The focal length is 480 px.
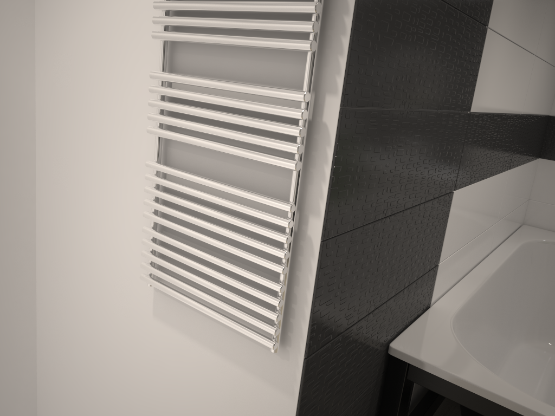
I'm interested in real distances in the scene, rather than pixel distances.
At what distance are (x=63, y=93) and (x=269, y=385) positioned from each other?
3.60ft

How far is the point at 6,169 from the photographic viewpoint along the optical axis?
163 centimetres

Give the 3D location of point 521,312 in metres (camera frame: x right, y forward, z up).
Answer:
(1.48, 2.91, -0.73)

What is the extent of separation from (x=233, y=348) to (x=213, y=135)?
0.54m

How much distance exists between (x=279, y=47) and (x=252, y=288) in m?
0.53

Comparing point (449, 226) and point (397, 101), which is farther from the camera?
point (449, 226)

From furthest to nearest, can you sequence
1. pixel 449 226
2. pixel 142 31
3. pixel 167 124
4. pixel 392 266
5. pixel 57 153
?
pixel 449 226 > pixel 57 153 > pixel 392 266 > pixel 142 31 > pixel 167 124

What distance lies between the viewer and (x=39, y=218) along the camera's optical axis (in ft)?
5.69

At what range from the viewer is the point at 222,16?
3.61ft

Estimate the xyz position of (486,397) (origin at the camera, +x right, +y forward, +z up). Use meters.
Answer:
(0.58, 1.34, -0.57)

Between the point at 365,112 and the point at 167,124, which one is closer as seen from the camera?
the point at 365,112

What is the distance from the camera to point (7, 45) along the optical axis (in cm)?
154

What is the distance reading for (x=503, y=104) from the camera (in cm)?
201

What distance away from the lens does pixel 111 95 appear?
54.7 inches

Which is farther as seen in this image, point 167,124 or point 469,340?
point 469,340

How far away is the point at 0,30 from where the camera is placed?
151cm

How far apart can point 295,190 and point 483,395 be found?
2.81 ft

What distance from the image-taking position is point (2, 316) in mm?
1735

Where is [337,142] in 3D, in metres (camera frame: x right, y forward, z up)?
(0.12, 0.96, 0.10)

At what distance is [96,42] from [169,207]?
0.57 m

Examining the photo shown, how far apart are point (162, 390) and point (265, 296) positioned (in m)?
0.59

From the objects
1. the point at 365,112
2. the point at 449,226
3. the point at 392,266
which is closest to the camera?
the point at 365,112

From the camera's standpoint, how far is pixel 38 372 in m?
1.89
